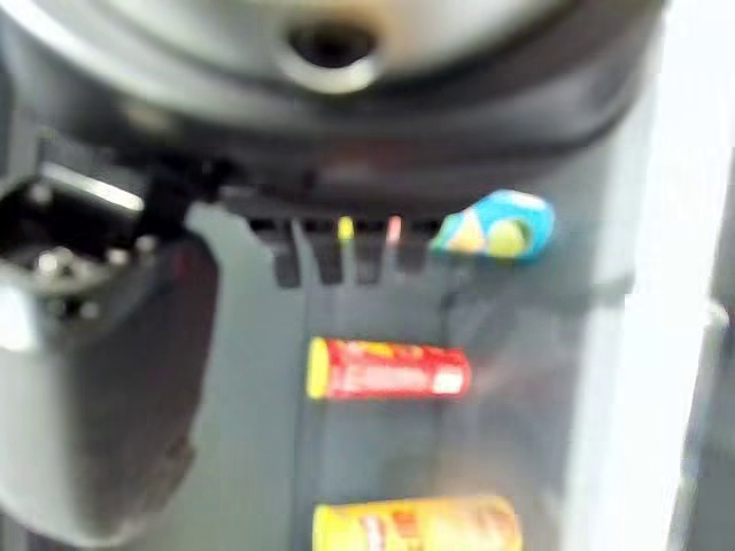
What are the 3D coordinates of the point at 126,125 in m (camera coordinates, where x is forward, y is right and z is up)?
(0.050, -0.034, 0.023)

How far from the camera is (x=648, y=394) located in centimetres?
21.2

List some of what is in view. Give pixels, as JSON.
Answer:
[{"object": "red can", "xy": [388, 370]}]

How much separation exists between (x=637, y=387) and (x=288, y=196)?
9.93 inches

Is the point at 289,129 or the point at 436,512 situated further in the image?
the point at 436,512

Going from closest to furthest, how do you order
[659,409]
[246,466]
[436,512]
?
[659,409]
[436,512]
[246,466]

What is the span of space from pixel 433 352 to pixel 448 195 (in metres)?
0.348

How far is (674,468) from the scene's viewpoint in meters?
0.210

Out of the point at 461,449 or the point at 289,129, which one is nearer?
the point at 289,129

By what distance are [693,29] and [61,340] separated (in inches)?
12.81

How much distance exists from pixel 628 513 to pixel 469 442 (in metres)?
0.175

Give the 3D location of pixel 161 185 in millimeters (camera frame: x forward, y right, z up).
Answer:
(61, -36, 18)

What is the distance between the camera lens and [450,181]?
0.066 meters

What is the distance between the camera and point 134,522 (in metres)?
0.088

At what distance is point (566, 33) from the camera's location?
0.141 ft

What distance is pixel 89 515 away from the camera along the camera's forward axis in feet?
0.244

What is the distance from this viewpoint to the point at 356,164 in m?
0.058

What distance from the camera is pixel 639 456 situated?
216mm
